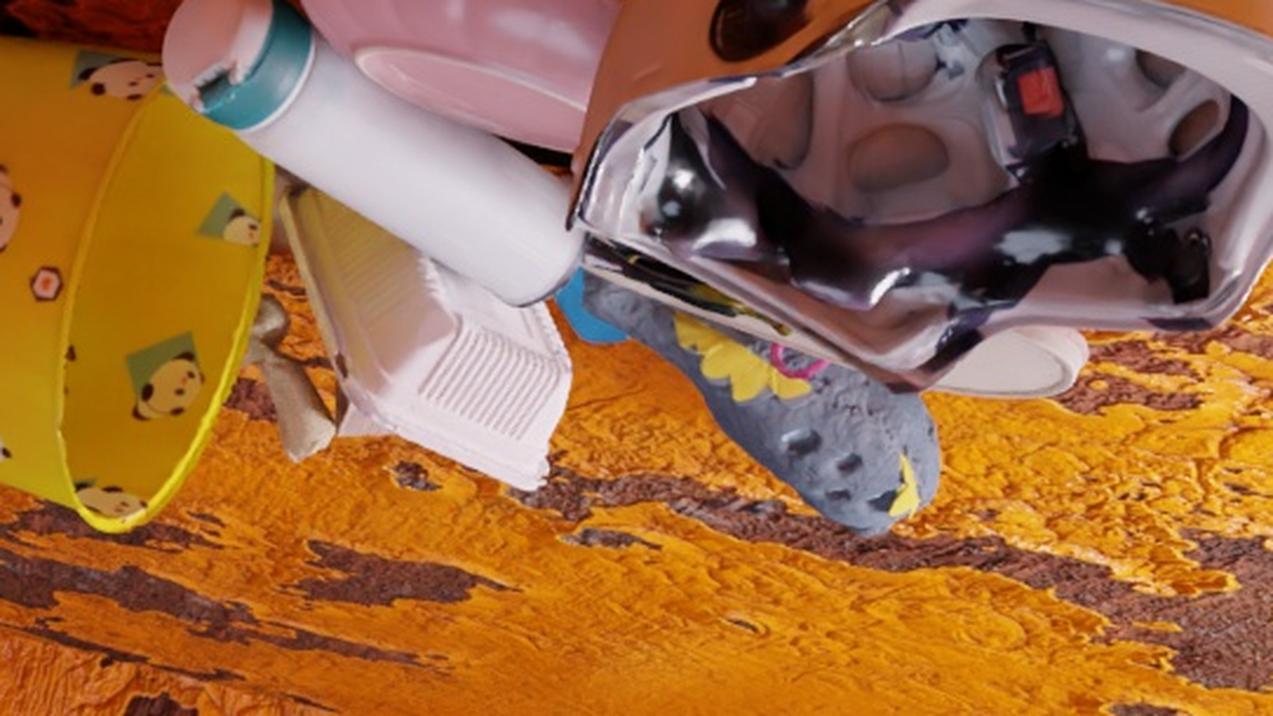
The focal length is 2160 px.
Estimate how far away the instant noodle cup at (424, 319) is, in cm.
107.9
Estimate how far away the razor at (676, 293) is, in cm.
102.2
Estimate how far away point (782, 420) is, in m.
1.171
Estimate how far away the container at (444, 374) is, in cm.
121.6
